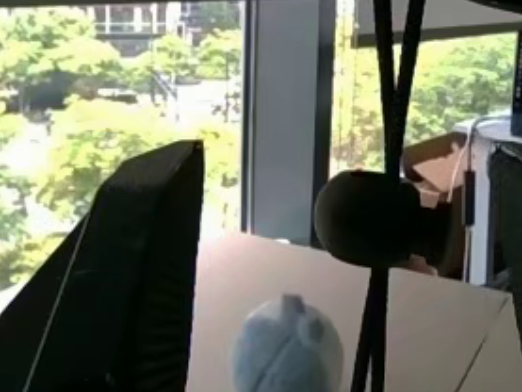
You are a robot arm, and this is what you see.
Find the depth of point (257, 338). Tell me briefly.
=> From where the picture was taken, point (257, 338) is about 0.454 m away.
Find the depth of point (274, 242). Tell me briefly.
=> From where the picture was taken, point (274, 242) is about 0.746 m away.
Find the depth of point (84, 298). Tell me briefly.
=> From where the picture was taken, point (84, 298) is about 0.068 m away.
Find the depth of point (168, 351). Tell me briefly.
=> From where the picture was taken, point (168, 351) is about 0.080 m away.
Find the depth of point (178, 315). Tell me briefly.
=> From where the picture was taken, point (178, 315) is about 0.084 m away.
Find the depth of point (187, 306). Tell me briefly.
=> From where the picture was taken, point (187, 306) is about 0.090 m away.
